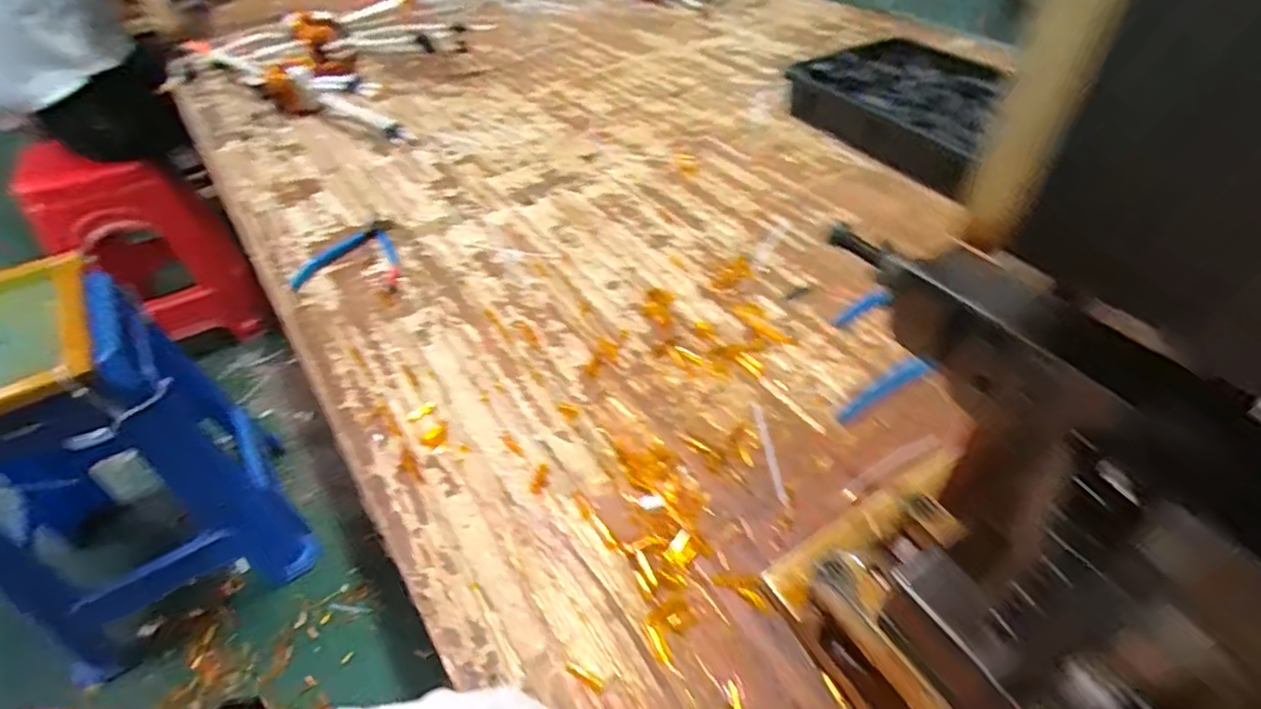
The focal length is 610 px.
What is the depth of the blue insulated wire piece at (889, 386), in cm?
37.1
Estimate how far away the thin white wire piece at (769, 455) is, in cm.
49.1
